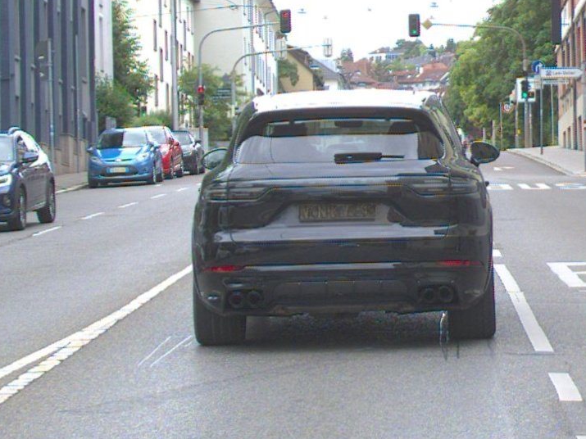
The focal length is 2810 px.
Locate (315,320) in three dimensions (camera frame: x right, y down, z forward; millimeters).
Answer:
(141, 624, 17466)

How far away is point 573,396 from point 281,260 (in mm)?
2751

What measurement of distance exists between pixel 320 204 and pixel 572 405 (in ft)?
9.69

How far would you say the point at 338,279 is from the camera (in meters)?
17.3

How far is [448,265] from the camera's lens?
1728 centimetres

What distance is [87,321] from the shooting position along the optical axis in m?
21.3

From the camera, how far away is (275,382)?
16574mm

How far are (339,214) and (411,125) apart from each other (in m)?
0.85

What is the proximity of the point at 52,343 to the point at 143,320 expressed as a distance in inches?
56.6

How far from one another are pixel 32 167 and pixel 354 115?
24.6 metres

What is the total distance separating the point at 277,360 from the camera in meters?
17.8

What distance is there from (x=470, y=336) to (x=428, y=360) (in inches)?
16.2

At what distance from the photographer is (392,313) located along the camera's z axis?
56.9ft

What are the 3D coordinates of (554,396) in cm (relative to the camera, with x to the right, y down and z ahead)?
(143, 96, 1538)

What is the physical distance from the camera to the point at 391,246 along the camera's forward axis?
56.5 ft

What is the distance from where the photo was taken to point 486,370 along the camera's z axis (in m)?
16.9

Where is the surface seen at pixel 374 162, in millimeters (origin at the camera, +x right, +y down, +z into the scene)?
(498, -350, 17314)

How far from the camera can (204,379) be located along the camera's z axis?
16.7 metres
